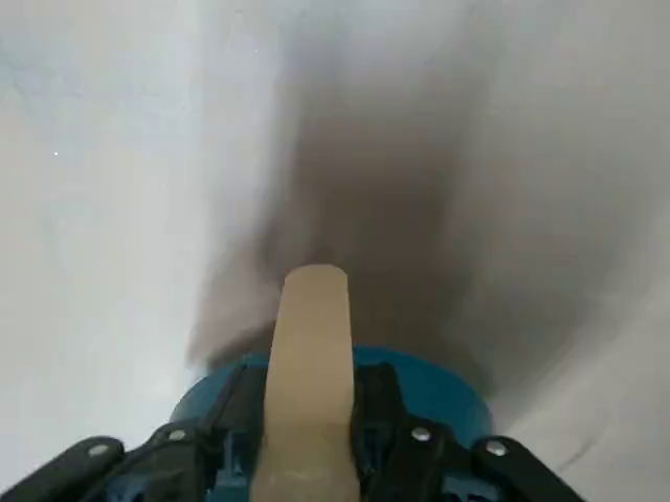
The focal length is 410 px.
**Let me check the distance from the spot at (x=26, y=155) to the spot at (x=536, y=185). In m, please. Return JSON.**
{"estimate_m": 0.254}

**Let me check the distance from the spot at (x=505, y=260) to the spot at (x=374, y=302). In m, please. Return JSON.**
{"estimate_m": 0.079}

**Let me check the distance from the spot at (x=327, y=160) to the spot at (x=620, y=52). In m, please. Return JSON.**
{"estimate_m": 0.135}

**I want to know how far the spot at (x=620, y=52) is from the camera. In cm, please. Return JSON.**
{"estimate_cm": 17.2}

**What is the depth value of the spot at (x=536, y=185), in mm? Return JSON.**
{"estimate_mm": 205}

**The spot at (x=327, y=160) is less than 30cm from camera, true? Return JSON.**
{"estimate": true}

